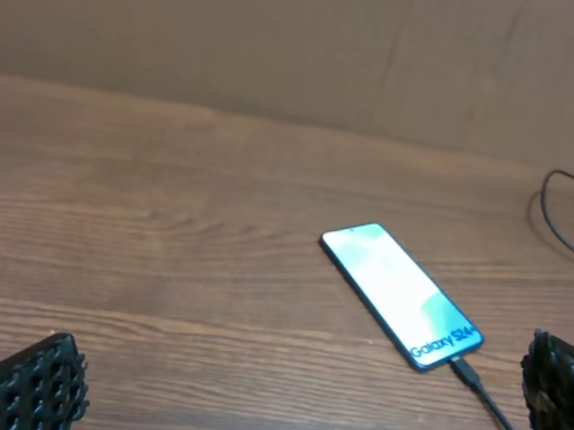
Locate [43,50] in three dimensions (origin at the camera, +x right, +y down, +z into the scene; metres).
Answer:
(-0.332, -0.225, 0.591)

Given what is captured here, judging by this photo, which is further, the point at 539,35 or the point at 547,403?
the point at 539,35

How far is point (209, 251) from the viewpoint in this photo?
1.283ft

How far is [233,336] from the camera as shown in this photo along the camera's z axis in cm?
32.6

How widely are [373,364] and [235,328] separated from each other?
4.20 inches

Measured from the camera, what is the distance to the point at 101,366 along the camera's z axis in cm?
29.0

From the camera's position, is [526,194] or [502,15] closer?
[502,15]

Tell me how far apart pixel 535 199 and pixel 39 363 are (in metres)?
0.636

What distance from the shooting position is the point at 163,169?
1.570 ft

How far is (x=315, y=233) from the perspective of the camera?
1.450 feet

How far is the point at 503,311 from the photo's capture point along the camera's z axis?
401 millimetres

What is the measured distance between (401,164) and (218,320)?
36.1 centimetres

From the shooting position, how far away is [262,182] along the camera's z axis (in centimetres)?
49.5

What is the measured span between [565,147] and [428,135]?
0.219 meters

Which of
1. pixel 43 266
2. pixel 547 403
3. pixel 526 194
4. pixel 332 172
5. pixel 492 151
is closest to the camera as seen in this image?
pixel 547 403

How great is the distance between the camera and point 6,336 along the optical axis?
0.962ft

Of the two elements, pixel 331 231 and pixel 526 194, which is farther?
pixel 526 194

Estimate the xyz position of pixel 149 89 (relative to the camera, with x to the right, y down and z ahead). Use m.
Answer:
(-0.195, -0.179, 0.621)

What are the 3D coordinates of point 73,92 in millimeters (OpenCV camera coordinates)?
(-286, -165, 583)

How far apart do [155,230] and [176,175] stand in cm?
9.5

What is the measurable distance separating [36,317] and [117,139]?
26.0 cm

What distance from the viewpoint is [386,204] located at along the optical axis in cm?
50.7

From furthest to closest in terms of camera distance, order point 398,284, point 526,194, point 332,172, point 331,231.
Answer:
point 526,194
point 332,172
point 331,231
point 398,284
